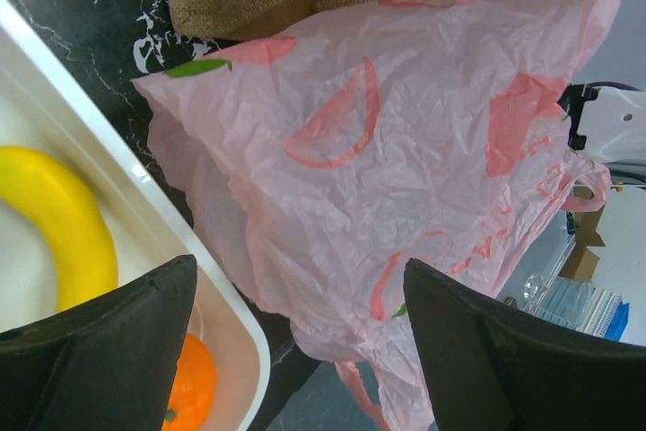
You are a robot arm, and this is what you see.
Input: Pretend the robot grabs the orange at (191,386) and brings it to the banana at (56,215). Does the gripper carry it left or right in the frame?
Output: left
Input: Would the bag at (362,162) remain out of reach after the fingertips travel 30 millimetres straight toward it?
Output: yes
Input: To put the orange at (191,386) at the bag at (362,162), which way in the frame must it move? Answer with up or down.
Output: up
Input: The direction from the orange at (191,386) to the banana at (56,215) in the image: down or up?
Output: up
